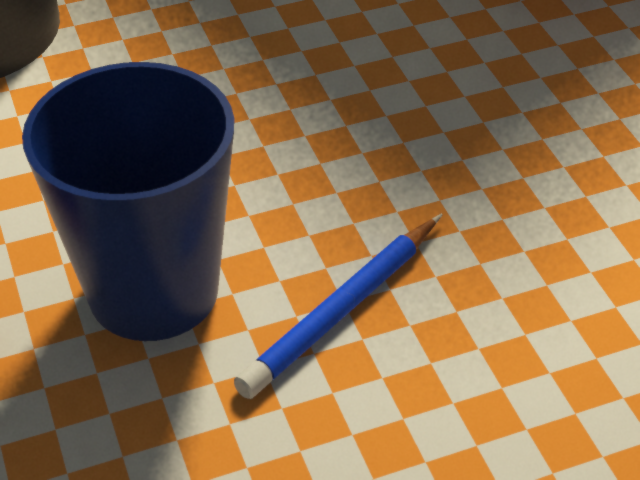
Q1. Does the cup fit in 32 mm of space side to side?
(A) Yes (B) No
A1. (B) No

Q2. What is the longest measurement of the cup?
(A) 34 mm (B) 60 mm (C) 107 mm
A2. (C) 107 mm

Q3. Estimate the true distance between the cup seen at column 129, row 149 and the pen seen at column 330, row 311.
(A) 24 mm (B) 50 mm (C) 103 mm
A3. (C) 103 mm

